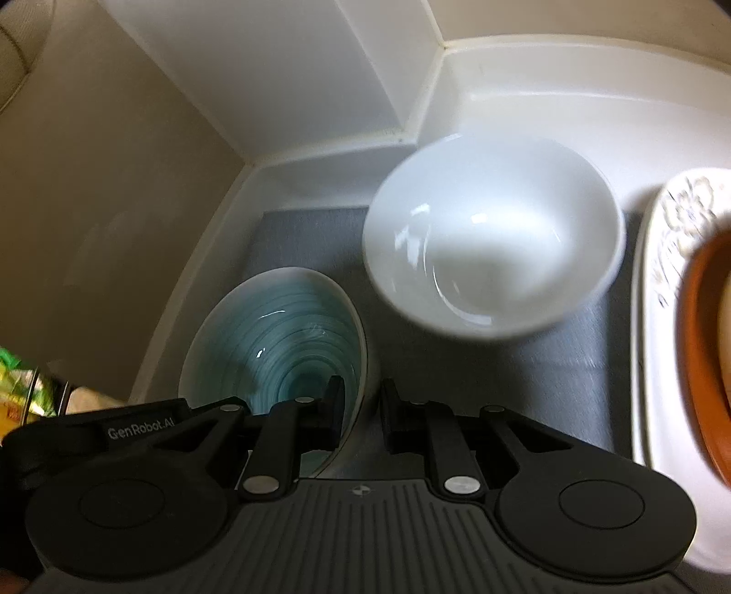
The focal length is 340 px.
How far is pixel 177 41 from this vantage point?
152mm

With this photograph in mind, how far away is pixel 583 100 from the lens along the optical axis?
218 millimetres

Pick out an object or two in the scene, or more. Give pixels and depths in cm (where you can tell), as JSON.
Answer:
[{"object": "plain white glossy bowl", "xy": [494, 233], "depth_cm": 17.9}, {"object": "orange-brown dish", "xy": [704, 357]}, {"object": "white ledge", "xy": [526, 87], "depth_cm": 24.3}, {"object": "white floral-patterned plate", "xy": [658, 256]}, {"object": "grey textured mat", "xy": [526, 389], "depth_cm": 15.5}]

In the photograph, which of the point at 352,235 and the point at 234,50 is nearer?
the point at 234,50

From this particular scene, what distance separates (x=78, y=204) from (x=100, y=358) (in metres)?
0.104

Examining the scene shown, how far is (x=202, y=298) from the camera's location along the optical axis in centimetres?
23.8

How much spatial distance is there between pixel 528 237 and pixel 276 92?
0.183m

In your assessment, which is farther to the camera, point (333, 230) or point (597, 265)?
point (333, 230)

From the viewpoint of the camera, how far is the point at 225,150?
247mm

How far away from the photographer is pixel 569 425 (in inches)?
5.37

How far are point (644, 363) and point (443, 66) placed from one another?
0.885 feet

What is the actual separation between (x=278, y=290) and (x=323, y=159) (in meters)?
0.121

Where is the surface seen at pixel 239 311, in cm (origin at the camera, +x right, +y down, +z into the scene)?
(-6.6, 0.1, 17.2)

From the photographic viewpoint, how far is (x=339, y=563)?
39 millimetres

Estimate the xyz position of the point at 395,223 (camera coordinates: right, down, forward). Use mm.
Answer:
(16, -43, 168)

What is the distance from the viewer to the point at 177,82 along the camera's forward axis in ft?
0.614

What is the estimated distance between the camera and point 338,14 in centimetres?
13.0

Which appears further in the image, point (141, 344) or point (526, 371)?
point (141, 344)
